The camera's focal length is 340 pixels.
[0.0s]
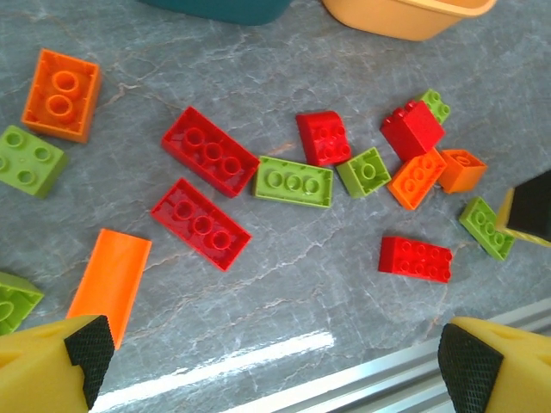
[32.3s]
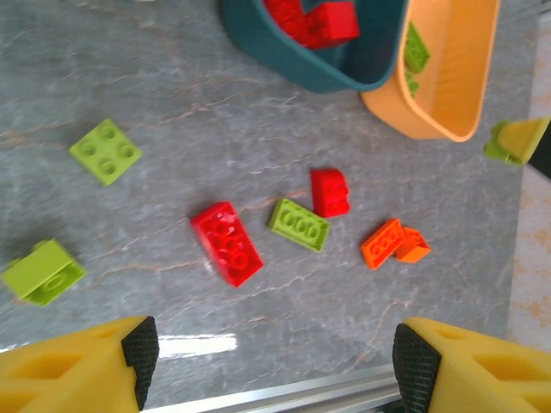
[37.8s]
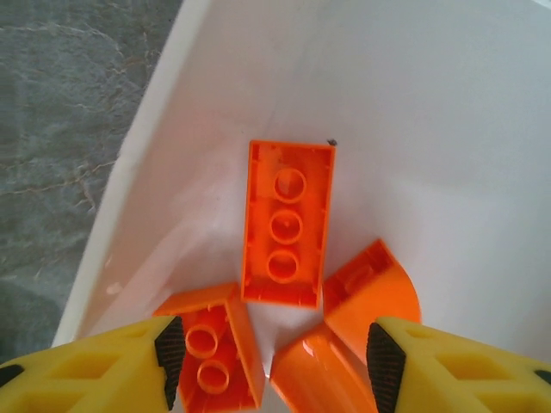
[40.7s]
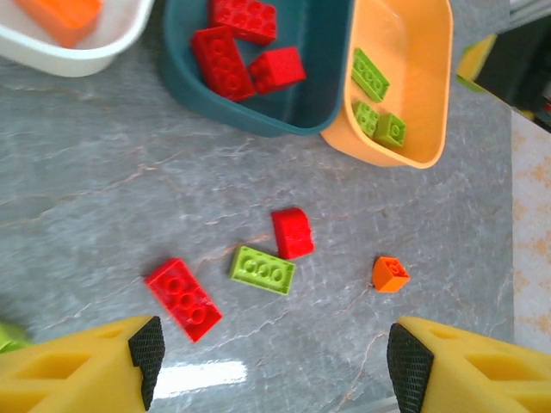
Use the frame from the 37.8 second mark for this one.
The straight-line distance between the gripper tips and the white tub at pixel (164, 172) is 8.4 centimeters.
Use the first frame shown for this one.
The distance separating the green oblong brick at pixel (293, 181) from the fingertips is 18.5 centimeters.
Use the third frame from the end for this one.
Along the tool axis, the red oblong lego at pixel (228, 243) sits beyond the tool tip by 16.2 centimeters.
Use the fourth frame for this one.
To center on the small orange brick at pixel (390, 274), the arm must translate right.
